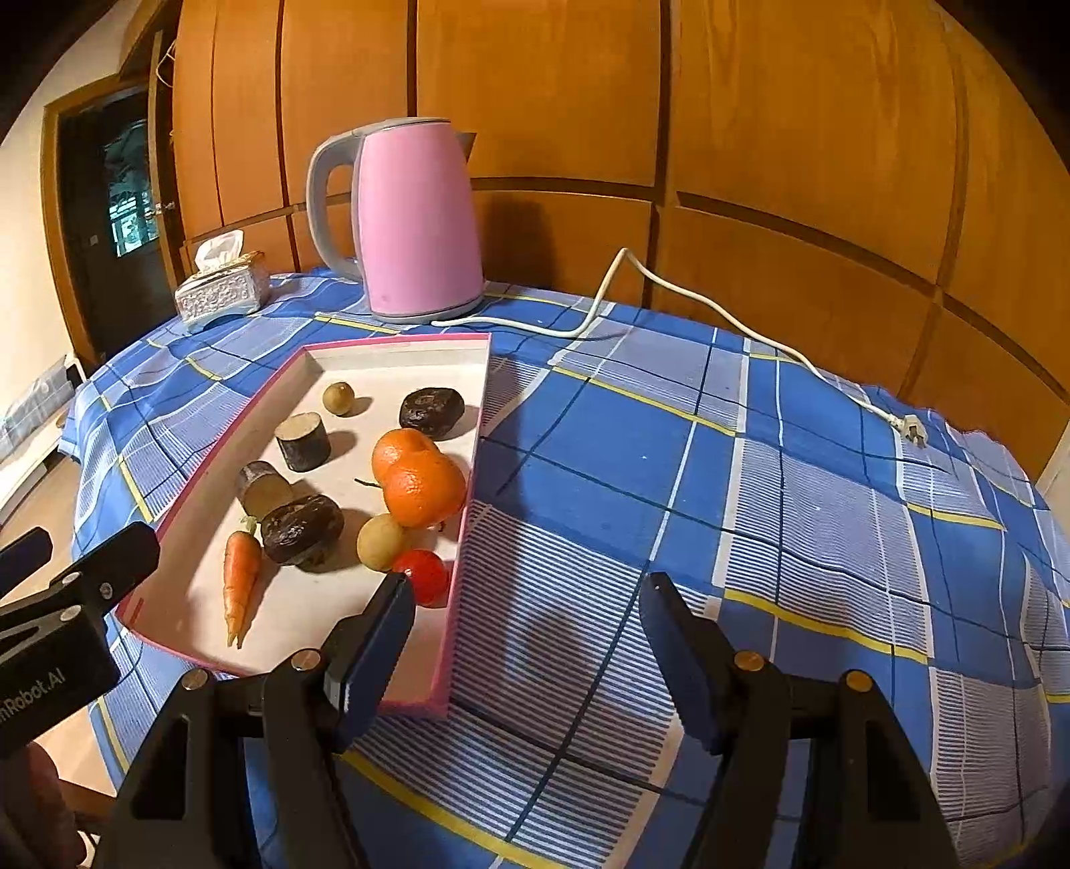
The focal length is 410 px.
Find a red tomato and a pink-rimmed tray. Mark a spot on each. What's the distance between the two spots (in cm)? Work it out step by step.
Red tomato: at (429, 577), depth ~ 17.4 cm
Pink-rimmed tray: at (184, 595), depth ~ 16.9 cm
Difference across the image ~ 15.8 cm
Depth difference = 17.4 - 16.9 = 0.5 cm
Distance = sqrt(difference across the image**2 + depth difference**2) = sqrt(15.8**2 + 0.5**2) = 15.8 cm
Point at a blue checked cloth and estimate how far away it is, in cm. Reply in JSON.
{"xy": [659, 442], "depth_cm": 28.8}
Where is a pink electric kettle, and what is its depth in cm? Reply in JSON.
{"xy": [418, 267], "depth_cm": 39.7}
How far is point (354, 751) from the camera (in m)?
0.129
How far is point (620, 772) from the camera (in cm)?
12.6
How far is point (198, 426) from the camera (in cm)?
30.5
